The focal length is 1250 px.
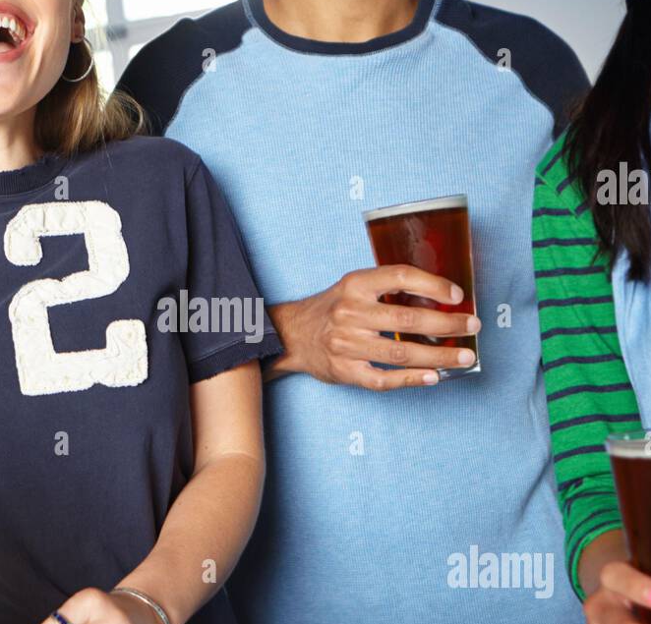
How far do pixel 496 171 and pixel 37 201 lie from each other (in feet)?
2.17

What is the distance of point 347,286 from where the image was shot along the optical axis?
1.45 metres

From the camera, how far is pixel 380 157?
5.85 ft

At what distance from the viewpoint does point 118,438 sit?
1.42 meters

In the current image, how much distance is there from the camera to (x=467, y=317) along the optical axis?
1334mm

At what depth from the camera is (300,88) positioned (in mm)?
1811

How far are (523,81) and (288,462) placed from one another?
65cm

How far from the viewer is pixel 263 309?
1.57 m

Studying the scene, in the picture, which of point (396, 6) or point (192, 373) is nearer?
point (192, 373)

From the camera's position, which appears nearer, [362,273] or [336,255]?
[362,273]

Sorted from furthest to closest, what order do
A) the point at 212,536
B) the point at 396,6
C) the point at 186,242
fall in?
the point at 396,6, the point at 186,242, the point at 212,536

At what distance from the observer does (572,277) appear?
1376 millimetres

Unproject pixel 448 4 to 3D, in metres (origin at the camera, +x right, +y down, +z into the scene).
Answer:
(0.18, -0.46, 1.91)

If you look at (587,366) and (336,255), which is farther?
(336,255)

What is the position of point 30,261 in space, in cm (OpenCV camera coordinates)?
(-35, -6, 146)

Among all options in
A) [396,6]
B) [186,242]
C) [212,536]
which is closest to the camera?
[212,536]

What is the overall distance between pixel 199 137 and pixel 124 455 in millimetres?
568

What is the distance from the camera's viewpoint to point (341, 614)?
1737mm

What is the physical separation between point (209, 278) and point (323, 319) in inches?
5.9

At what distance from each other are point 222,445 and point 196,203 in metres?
0.32

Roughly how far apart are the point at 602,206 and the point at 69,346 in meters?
0.61

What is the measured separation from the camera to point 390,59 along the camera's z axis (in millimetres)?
1825

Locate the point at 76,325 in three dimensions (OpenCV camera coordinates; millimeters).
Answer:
(-292, 16, 1444)
